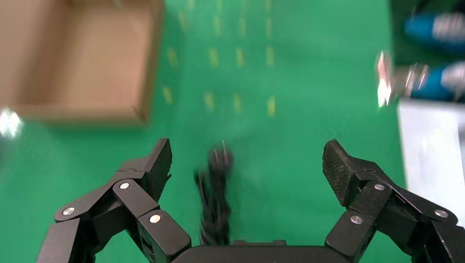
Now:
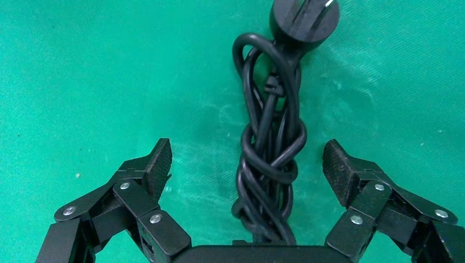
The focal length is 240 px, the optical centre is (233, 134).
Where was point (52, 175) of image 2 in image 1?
hidden
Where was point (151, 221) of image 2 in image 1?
on the gripper
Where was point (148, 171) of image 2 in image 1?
on the gripper
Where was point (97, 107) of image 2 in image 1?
hidden
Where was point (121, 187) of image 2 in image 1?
on the gripper
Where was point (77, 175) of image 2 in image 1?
hidden
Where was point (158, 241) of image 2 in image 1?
on the gripper
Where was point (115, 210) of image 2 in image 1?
on the gripper
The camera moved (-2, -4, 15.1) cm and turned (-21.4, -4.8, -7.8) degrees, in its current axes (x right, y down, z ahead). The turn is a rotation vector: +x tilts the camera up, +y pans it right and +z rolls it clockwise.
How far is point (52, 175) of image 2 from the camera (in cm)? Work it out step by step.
Same point in image 1: hidden, so can't triangulate
Depth ≈ 19.0 cm
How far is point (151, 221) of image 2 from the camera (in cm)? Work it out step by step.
Same point in image 1: it moves with the camera, so can't triangulate
Depth ≈ 8.4 cm
